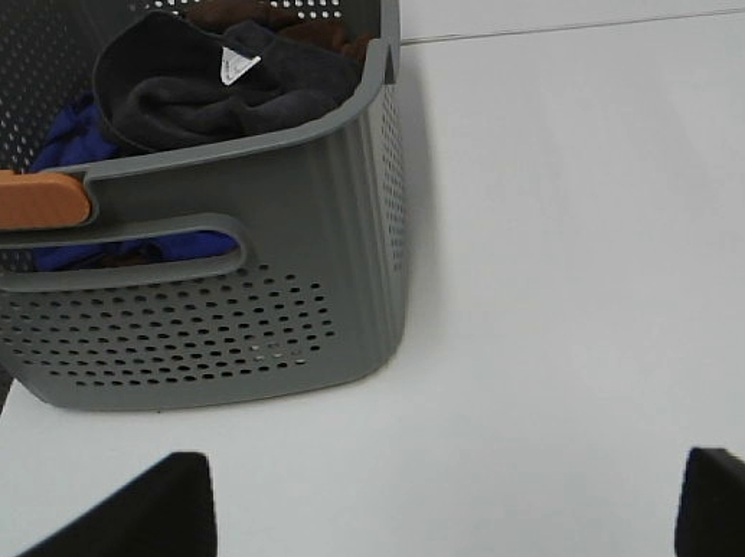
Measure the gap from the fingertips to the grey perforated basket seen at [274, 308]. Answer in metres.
0.266 m.
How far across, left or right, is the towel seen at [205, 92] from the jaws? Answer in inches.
Left by 5.8 in.
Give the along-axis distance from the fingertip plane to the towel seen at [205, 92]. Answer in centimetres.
37.6 cm.
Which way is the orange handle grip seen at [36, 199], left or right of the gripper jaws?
Left.
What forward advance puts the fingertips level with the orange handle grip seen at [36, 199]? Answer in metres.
0.178 m.
